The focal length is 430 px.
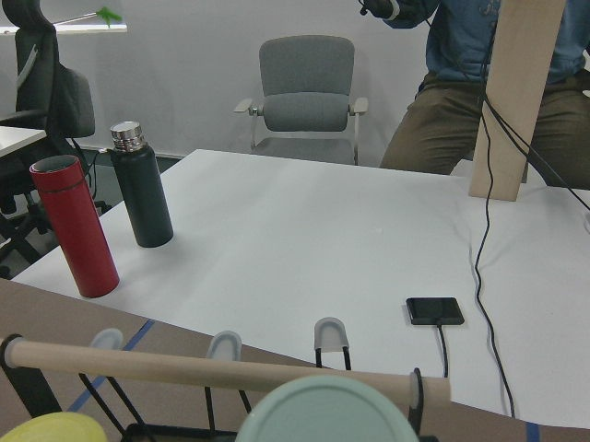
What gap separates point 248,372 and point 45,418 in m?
0.109

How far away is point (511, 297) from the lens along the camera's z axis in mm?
651

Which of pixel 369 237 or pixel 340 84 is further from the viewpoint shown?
pixel 340 84

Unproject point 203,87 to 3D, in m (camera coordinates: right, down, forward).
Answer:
(-0.531, -0.787, 2.477)

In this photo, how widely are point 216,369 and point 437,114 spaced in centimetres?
107.3

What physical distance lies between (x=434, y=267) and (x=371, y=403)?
0.615 meters

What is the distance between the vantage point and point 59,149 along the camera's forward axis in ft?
6.491

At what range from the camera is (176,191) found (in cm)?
100.4

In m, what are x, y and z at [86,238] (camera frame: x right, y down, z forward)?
(-0.310, 0.023, 0.636)

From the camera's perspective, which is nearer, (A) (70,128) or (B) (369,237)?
(B) (369,237)

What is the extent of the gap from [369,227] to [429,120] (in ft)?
1.530

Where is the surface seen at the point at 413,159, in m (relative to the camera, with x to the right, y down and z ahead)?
(0.306, -0.163, 1.106)

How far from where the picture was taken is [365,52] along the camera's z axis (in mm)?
2086

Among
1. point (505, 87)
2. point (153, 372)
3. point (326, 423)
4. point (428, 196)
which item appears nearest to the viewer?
point (326, 423)

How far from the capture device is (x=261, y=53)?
200.3cm

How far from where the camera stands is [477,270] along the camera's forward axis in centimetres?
70.8

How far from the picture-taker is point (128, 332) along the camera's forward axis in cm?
48.6

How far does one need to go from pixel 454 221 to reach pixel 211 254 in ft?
1.550

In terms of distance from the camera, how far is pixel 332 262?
742 millimetres

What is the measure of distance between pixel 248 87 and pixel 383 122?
77.5 centimetres

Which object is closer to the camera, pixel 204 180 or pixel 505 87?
pixel 505 87

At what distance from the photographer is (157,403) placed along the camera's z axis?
1.333 feet

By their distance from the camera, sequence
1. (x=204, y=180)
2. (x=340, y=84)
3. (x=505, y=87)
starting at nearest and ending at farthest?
(x=505, y=87) < (x=204, y=180) < (x=340, y=84)
